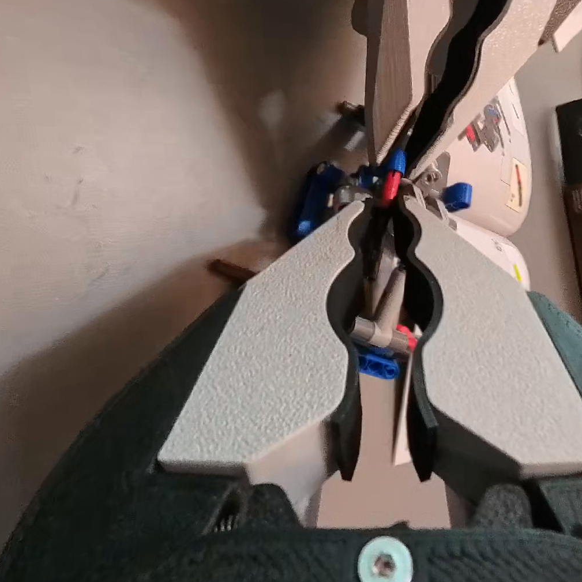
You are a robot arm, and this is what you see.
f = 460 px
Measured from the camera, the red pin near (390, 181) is 14.7 cm away.
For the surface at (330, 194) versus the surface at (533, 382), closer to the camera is the surface at (533, 382).
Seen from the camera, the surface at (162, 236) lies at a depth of 15.9 cm.
